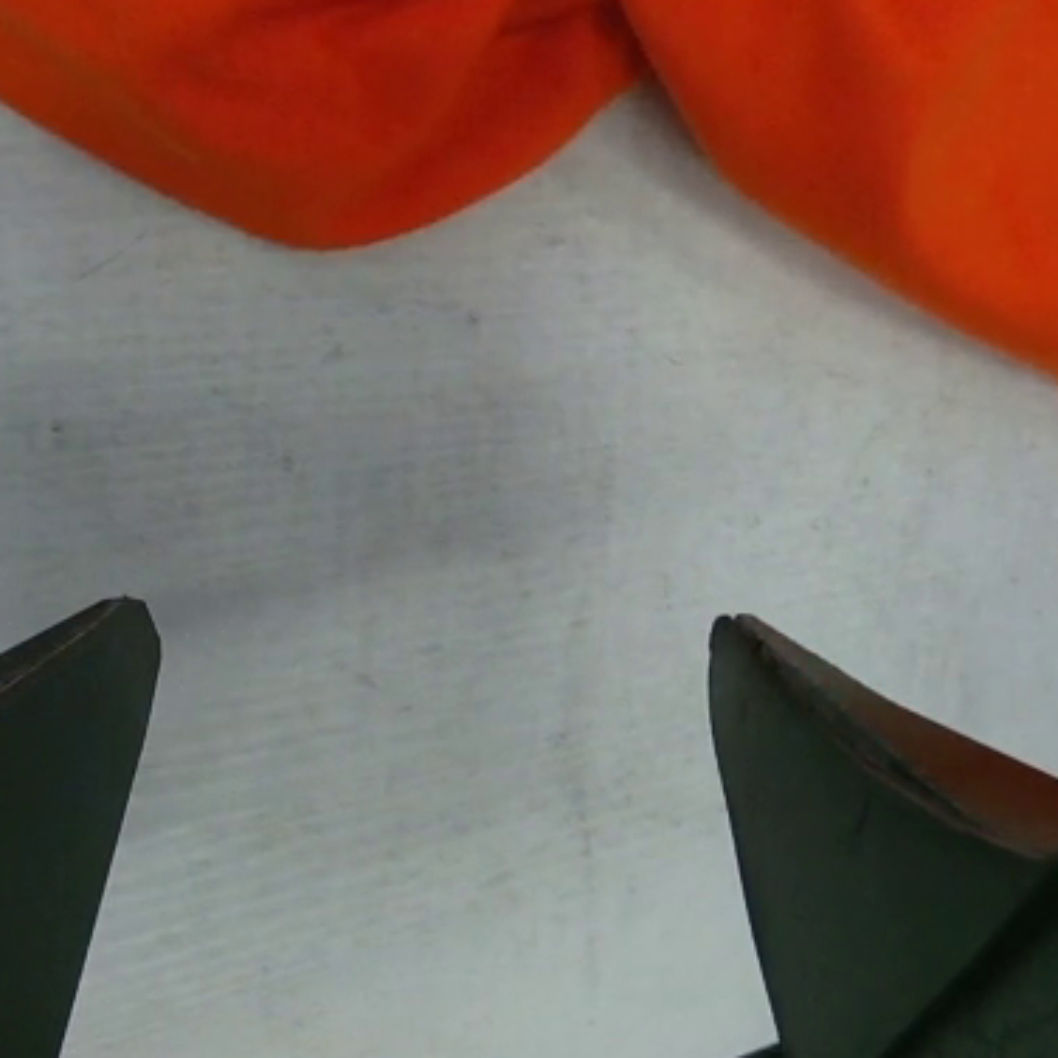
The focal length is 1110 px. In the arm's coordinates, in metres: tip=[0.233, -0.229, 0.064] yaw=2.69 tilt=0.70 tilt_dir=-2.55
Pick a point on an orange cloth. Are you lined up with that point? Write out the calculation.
Orange cloth: pixel (1042, 63)
Going straight down, the gripper lands at: (328, 533)
Offset right in the picture ≈ 0.132 m
Offset up in the picture ≈ 0.082 m
Picture right, in the arm's axes = (cos(yaw), sin(yaw)) = (cos(2.69), sin(2.69)) = (-0.900, 0.436)
Picture up, in the arm's axes = (-sin(yaw), cos(yaw)) = (-0.436, -0.900)
Move = offset right * picture right + offset up * picture up = 0.132 * (-0.900, 0.436) + 0.082 * (-0.436, -0.900) = (-0.155, -0.016) m
Goal = tip + move = (0.233, -0.229) + (-0.155, -0.016) = (0.078, -0.245) m
Distance to move = sqrt((-0.155)^2 + (-0.016)^2) = 0.156 m
Lined up (within 0.02 m)? 0.156 >= 0.02, so no
